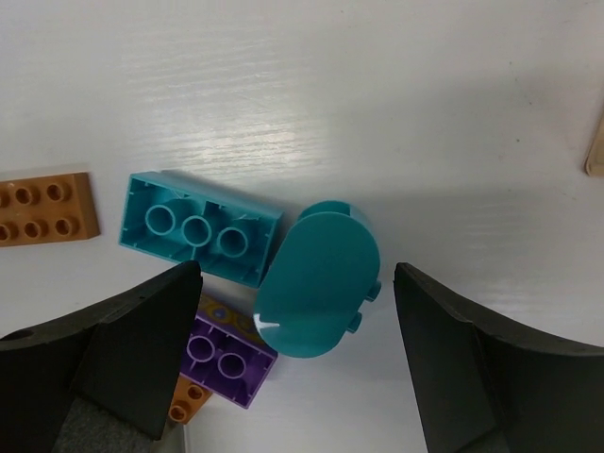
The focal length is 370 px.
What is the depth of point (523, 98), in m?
0.150
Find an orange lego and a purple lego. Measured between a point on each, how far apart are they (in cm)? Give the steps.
Orange lego: pixel (47, 208), depth ≈ 17.2 cm
Purple lego: pixel (227, 358), depth ≈ 16.8 cm
Difference in the image plane ≈ 11.0 cm
Depth difference = 17.2 - 16.8 = 0.4 cm
Distance = √(difference in the image plane² + depth difference²) = √(11.0² + 0.4²) = 11.0 cm
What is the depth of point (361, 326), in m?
0.177
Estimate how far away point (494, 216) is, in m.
0.161
